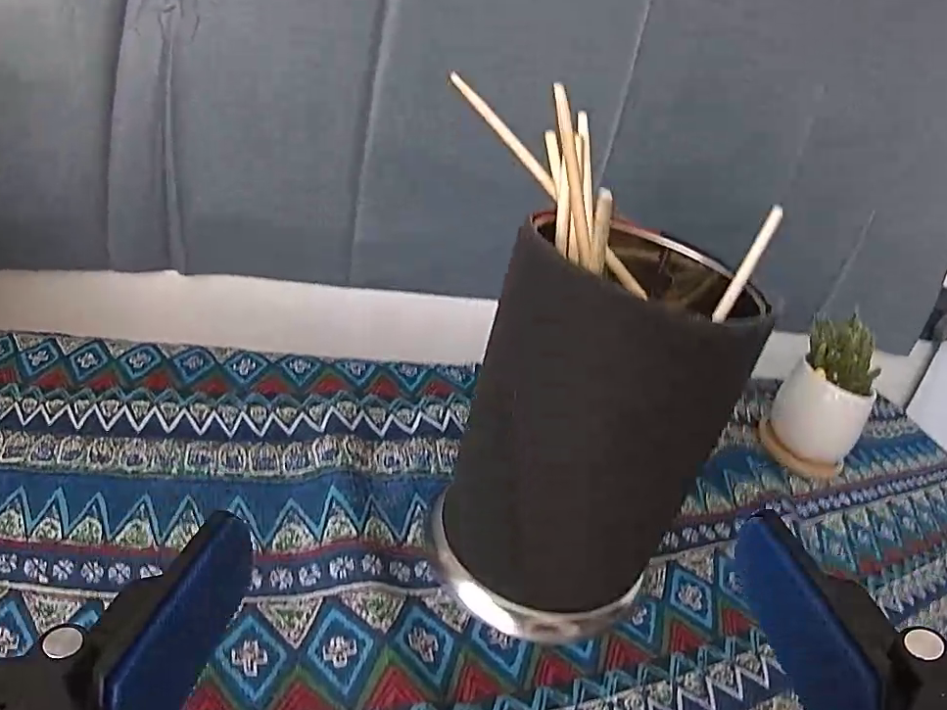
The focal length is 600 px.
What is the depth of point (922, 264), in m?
0.66
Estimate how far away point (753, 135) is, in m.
0.51
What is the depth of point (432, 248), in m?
0.49
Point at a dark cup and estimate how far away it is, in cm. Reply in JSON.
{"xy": [603, 401], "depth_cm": 19.9}
